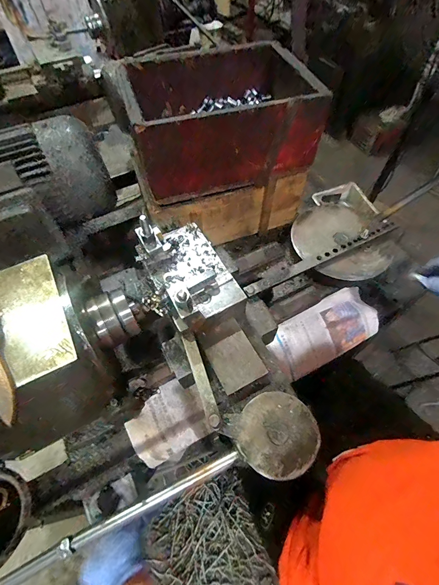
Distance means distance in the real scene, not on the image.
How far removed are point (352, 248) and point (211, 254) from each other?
0.261 metres

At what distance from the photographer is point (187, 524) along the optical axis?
3.338 ft

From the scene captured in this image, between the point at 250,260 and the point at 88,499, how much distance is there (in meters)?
0.519

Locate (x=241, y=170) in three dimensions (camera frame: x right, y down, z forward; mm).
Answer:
(43, -238, 580)

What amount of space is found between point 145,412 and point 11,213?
1.298ft

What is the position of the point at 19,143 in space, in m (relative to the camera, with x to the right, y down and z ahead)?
(-0.344, -0.256, 0.512)

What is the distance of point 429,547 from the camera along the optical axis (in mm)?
193

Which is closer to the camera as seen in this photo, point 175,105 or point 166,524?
point 175,105

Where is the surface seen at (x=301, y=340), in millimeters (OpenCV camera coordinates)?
(165, 96, 599)

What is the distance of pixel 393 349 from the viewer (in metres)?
1.341

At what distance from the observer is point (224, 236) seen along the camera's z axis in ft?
2.362

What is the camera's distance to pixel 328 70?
199.7 cm

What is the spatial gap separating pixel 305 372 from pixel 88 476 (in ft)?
1.453

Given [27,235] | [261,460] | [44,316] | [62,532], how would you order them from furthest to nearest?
[62,532], [27,235], [261,460], [44,316]

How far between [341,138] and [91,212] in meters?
2.422

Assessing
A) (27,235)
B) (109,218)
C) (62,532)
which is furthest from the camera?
(62,532)

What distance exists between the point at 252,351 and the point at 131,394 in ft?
0.631

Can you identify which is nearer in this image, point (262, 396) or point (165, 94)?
point (262, 396)

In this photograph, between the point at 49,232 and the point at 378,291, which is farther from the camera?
the point at 378,291

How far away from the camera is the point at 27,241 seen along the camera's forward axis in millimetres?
524

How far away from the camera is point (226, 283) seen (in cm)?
45.9

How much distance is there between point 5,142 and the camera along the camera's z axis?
1.679 feet

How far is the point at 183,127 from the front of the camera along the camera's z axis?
482mm
